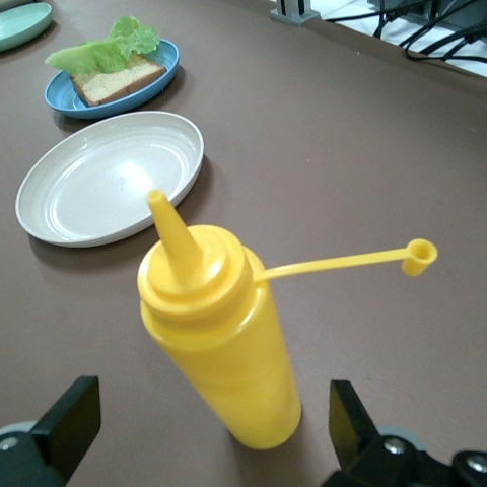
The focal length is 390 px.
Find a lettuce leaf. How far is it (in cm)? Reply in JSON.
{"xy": [130, 38], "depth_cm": 57.5}
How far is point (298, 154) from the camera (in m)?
0.39
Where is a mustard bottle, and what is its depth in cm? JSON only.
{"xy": [208, 311], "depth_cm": 11.9}
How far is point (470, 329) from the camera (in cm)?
24.8
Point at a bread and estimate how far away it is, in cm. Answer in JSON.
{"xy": [100, 88], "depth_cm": 53.2}
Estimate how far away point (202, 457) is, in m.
0.23
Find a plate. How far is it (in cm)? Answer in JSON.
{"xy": [82, 197], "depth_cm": 40.7}
